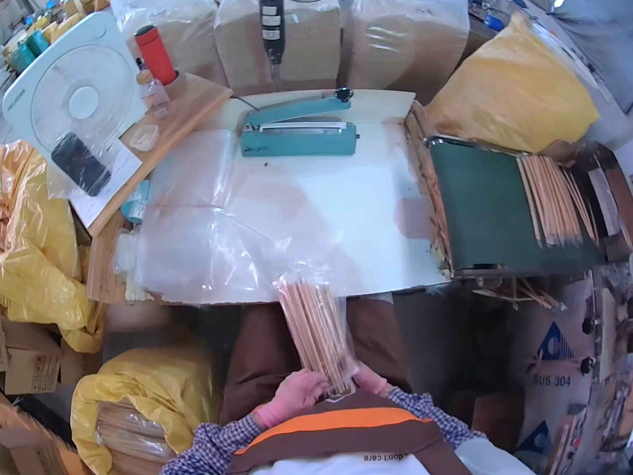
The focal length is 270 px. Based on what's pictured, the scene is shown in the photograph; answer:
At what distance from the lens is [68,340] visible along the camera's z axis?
1.852 ft

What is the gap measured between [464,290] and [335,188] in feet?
2.570

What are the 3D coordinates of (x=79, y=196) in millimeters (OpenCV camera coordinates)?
(-612, -103, 486)

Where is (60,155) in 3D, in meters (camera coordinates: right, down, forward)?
(-0.554, -0.176, 0.361)

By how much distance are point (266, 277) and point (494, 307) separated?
1.125 metres

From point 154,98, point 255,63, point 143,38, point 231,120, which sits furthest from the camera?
point 255,63

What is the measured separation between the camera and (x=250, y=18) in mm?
708

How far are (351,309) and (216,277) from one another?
1.034 feet

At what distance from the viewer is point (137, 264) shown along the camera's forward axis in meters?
0.563

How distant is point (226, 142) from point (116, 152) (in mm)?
314

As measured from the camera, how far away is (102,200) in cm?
48.5

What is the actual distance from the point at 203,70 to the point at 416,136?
3.078 ft

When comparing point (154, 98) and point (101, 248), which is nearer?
point (101, 248)

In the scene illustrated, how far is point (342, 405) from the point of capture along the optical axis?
31.7 cm

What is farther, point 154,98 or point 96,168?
point 154,98

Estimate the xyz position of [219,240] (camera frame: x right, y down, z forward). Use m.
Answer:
(-0.217, 0.007, 0.575)

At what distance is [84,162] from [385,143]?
0.796 metres

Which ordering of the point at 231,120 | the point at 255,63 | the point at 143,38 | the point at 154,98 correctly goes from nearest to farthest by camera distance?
1. the point at 143,38
2. the point at 154,98
3. the point at 231,120
4. the point at 255,63

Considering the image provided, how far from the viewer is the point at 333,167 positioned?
70.8 centimetres

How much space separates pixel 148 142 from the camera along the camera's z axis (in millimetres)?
522

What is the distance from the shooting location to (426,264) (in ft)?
2.017

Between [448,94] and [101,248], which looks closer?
[101,248]

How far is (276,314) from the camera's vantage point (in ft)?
1.772
